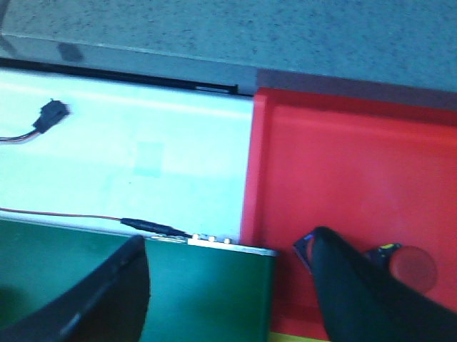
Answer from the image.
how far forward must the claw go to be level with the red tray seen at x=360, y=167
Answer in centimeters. 26.3 centimeters
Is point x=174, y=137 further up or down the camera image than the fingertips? up
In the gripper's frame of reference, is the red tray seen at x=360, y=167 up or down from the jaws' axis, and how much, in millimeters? 71 millimeters down
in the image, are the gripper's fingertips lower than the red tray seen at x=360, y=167 yes
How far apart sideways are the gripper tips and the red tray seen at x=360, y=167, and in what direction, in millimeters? 148 millimeters right
